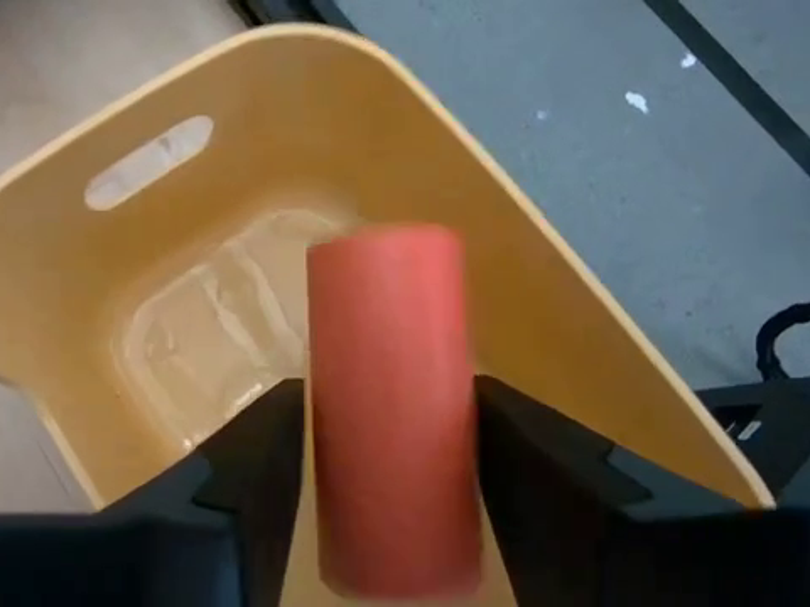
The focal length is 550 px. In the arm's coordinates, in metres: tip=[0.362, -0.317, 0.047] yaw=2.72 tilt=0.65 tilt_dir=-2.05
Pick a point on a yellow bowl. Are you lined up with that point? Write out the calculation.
Yellow bowl: at (44, 253)
Spot straight below the gripper: (389, 398)
Gap right in the image ≈ -0.074 m
Gap up in the image ≈ 0.031 m
Image right, in the arm's axes = (cos(yaw), sin(yaw)) = (cos(2.72), sin(2.72)) = (-0.912, 0.409)
Image up, in the arm's axes = (-sin(yaw), cos(yaw)) = (-0.409, -0.912)
Move = gap right × image right + gap up × image up = -0.074 × (-0.912, 0.409) + 0.031 × (-0.409, -0.912) = (0.055, -0.059) m
New position = tip + move = (0.362, -0.317) + (0.055, -0.059) = (0.417, -0.376) m
Length of the move = √(0.055² + (-0.059)²) = 0.081 m
Lined up (within 0.02 m)? 0.081 ≥ 0.02, so no
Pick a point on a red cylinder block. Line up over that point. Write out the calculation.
Red cylinder block: at (390, 405)
Spot straight below the gripper: (389, 398)
Gap right in the image ≈ -0.002 m
Gap up in the image ≈ -0.003 m
Image right, in the arm's axes = (cos(yaw), sin(yaw)) = (cos(2.72), sin(2.72)) = (-0.912, 0.409)
Image up, in the arm's axes = (-sin(yaw), cos(yaw)) = (-0.409, -0.912)
Move = gap right × image right + gap up × image up = -0.002 × (-0.912, 0.409) + (-0.003) × (-0.409, -0.912) = (0.003, 0.002) m
New position = tip + move = (0.362, -0.317) + (0.003, 0.002) = (0.365, -0.315) m
Length of the move = √(0.003² + 0.002²) = 0.004 m
Already lined up (within 0.02 m)? 0.004 < 0.02, so yes
